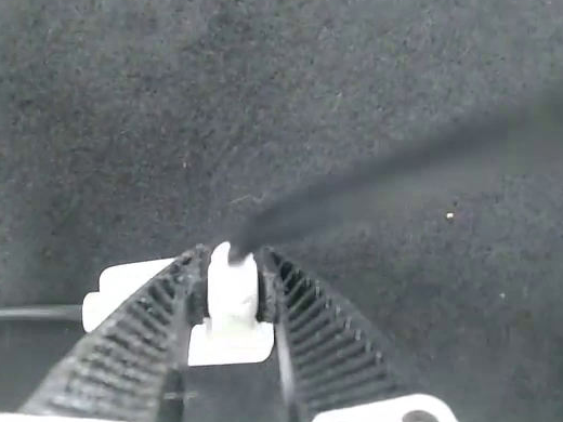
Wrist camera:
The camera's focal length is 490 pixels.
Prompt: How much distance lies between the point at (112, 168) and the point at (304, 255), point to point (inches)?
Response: The distance is about 2.7 inches.

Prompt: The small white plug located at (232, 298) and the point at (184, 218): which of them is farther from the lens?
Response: The point at (184, 218) is deeper.

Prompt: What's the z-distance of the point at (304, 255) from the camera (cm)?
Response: 15.2 centimetres from the camera.

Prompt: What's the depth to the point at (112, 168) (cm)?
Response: Estimated at 15.7 centimetres.

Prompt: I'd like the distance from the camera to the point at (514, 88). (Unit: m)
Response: Around 0.147 metres.

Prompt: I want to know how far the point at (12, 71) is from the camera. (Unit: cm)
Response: Depth: 15.9 centimetres.

